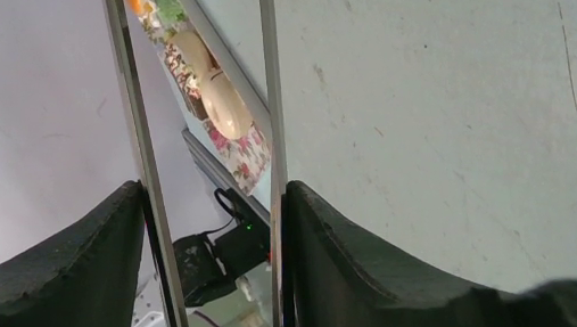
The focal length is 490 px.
* **the spot at pixel [183, 56] depth from viewpoint:** 46.8 cm
* **further back: the spot at pixel [347, 271] or the spot at pixel [286, 252]:** the spot at pixel [286, 252]
* **Euclidean distance the spot at pixel [286, 252] to the spot at pixel [303, 277]:** 2.1 cm
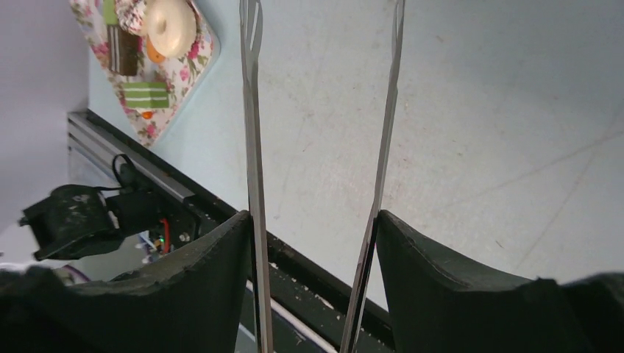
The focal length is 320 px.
* **the spot at pixel [336, 43] depth from viewpoint:** 28.7 cm
* **further back: the spot at pixel [569, 32] or the spot at pixel [162, 327]:** the spot at pixel [569, 32]
* **Euclidean distance the spot at pixel [569, 32] to the spot at pixel [570, 163]:** 8.5 cm
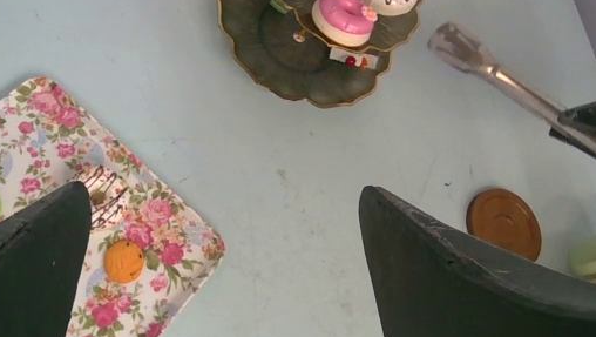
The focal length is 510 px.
* **the spot at pixel [117, 228] depth from viewpoint:** 52.6 cm
* **further back: the spot at pixel [120, 200] or the spot at pixel [541, 148]:** the spot at pixel [541, 148]
* **Euclidean distance the spot at pixel [117, 228] to the spot at pixel [564, 129]:** 47.9 cm
